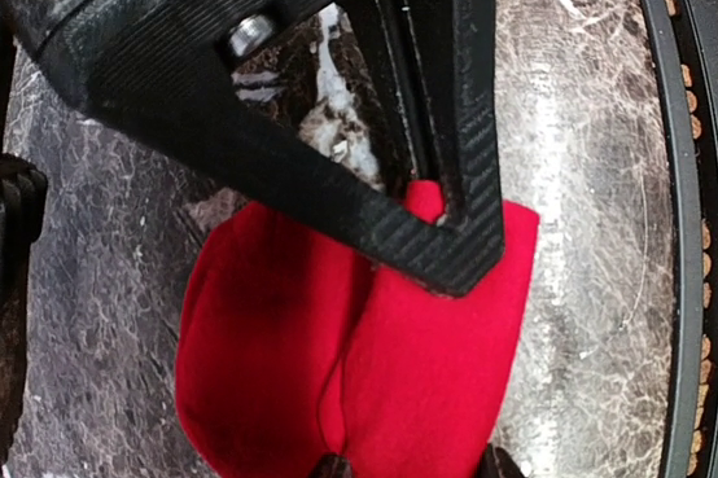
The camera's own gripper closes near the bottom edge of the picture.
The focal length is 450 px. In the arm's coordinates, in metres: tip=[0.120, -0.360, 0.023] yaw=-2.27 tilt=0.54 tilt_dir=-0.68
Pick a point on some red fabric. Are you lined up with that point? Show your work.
Red fabric: at (315, 354)
Where the gripper would land: (413, 465)
Error right in the picture ≈ -0.022 m
Error up in the picture ≈ 0.025 m
Picture right, in the arm's axes = (cos(yaw), sin(yaw)) = (cos(-2.27), sin(-2.27)) = (-0.644, -0.765)
Picture up, in the arm's axes = (-sin(yaw), cos(yaw)) = (0.765, -0.644)
Move = error right · picture right + error up · picture up = -0.022 · (-0.644, -0.765) + 0.025 · (0.765, -0.644) = (0.033, 0.001) m
Goal = tip + move = (0.120, -0.360) + (0.033, 0.001) = (0.153, -0.359) m
Distance to move = √(0.033² + 0.001²) = 0.033 m
Lined up (within 0.02 m)? 0.033 ≥ 0.02, so no
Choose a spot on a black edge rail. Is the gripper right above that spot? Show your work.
Black edge rail: at (664, 43)
Where the gripper would land: (413, 465)
Error right in the picture ≈ 0.081 m
Error up in the picture ≈ 0.111 m
Picture right, in the arm's axes = (cos(yaw), sin(yaw)) = (cos(-2.27), sin(-2.27)) = (-0.644, -0.765)
Picture up, in the arm's axes = (-sin(yaw), cos(yaw)) = (0.765, -0.644)
Move = error right · picture right + error up · picture up = 0.081 · (-0.644, -0.765) + 0.111 · (0.765, -0.644) = (0.033, -0.133) m
Goal = tip + move = (0.120, -0.360) + (0.033, -0.133) = (0.153, -0.493) m
Distance to move = √(0.033² + (-0.133)²) = 0.137 m
Lined up (within 0.02 m)? 0.137 ≥ 0.02, so no
